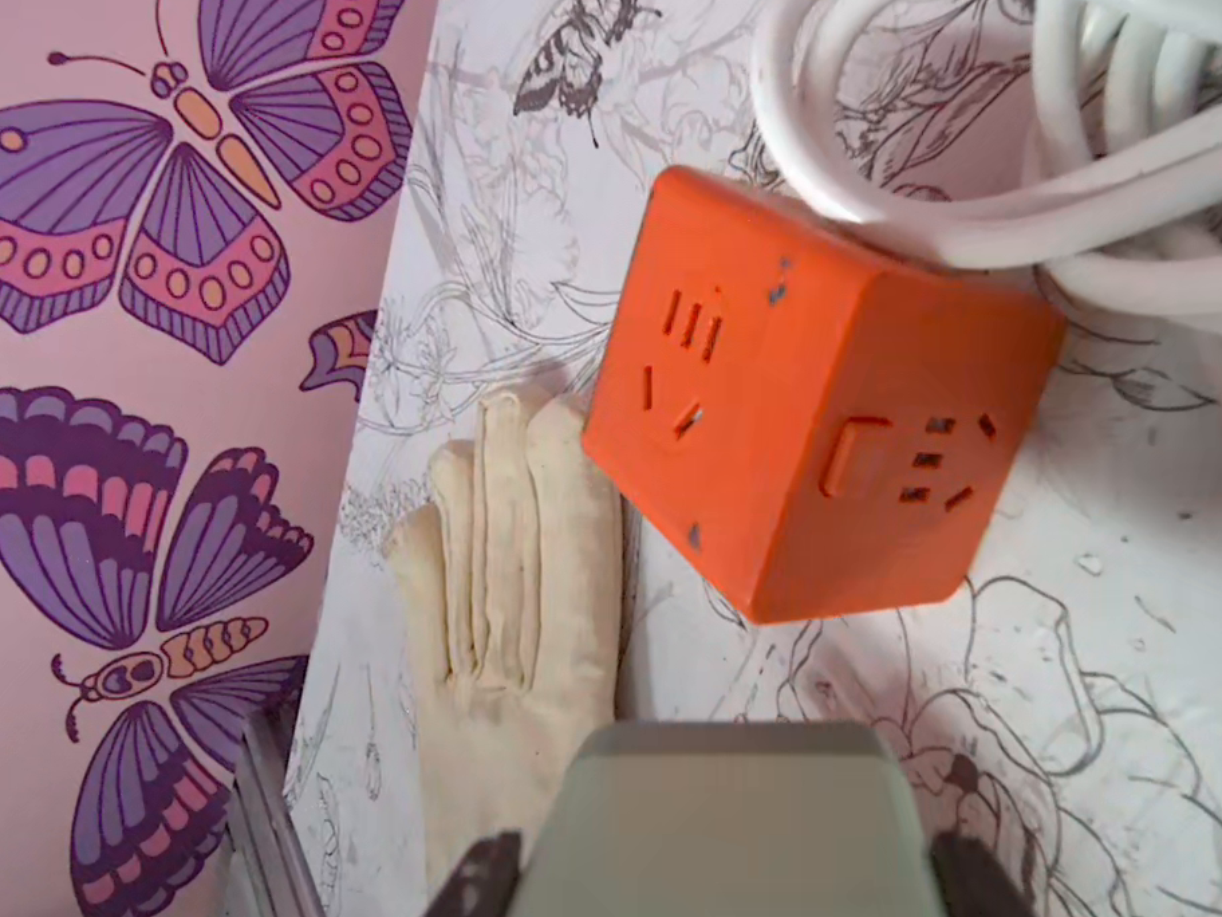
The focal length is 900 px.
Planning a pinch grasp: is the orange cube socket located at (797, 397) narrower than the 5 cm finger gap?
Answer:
nope
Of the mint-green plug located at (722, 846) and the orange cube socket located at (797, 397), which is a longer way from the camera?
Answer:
orange cube socket
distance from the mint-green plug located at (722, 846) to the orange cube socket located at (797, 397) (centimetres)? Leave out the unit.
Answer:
7.0
